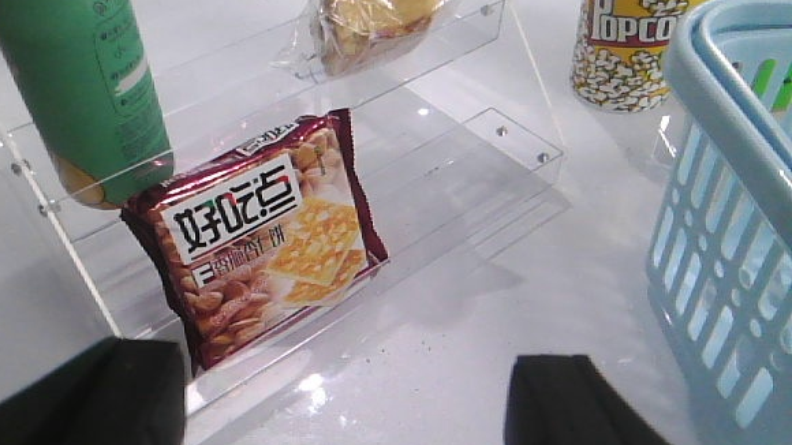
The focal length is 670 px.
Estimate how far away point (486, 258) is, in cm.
48.3
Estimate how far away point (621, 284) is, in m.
0.462
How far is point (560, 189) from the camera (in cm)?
52.9
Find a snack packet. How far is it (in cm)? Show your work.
Location: (260, 236)
Opposite edges: (164, 285), (361, 189)
Apparent size = √((361 − 164)² + (285 − 189)²) = 219 px
Real size ≈ 13.3 cm
Distance = focal length × real size ÷ apparent size = 670 × 13.3 ÷ 219 = 40.7 cm
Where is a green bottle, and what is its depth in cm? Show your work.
Location: (62, 14)
Opposite edges: (17, 84), (142, 45)
Apparent size = √((142 − 17)² + (84 − 45)²) = 131 px
Real size ≈ 6.3 cm
Distance = focal length × real size ÷ apparent size = 670 × 6.3 ÷ 131 = 32.2 cm
